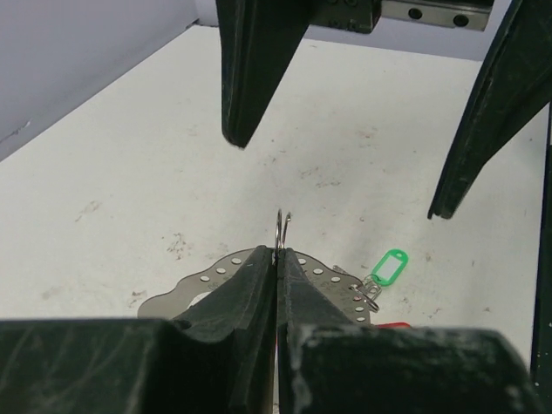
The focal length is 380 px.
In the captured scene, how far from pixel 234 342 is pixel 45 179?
1.851 feet

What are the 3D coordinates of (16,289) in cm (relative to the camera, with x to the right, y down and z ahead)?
(-27.5, 8.8, 40.5)

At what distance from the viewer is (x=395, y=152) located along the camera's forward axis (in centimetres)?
48.9

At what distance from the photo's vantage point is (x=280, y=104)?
59.3cm

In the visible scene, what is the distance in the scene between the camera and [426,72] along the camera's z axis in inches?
24.10

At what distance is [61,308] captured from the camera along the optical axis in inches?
15.07

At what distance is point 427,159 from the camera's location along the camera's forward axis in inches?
18.60

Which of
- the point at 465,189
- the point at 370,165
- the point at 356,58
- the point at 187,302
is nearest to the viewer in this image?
the point at 465,189

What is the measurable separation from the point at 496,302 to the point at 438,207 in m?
0.263

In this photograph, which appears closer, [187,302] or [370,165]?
[187,302]

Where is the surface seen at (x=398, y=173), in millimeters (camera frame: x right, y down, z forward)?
(152, -42, 462)

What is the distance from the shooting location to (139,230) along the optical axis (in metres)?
0.444

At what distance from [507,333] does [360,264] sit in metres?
0.141

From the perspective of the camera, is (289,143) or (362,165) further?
(289,143)

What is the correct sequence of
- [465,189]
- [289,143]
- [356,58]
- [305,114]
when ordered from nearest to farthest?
1. [465,189]
2. [289,143]
3. [305,114]
4. [356,58]

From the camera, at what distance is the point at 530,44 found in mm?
106

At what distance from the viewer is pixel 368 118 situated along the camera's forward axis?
1.786 ft

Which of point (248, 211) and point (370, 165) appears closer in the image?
point (248, 211)

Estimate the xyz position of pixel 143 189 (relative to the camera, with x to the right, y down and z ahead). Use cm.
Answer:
(-17.0, -2.2, 49.2)

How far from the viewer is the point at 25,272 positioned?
0.419 meters

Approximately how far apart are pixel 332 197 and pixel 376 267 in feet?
0.352

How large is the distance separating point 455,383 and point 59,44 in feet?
2.520

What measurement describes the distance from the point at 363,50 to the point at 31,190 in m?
0.582
